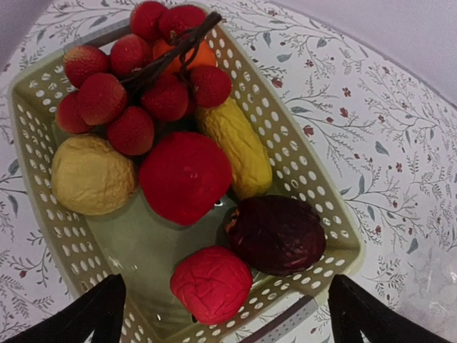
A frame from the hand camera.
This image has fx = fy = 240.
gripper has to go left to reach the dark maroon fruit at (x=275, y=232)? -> no
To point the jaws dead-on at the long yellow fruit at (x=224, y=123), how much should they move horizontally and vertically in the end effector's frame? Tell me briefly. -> The move is 0.002 m left and 0.030 m up.
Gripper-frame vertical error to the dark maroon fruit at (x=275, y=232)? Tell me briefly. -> You'd move 0.034 m down.
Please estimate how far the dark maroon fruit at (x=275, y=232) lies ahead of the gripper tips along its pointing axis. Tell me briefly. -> Roughly 0.078 m.
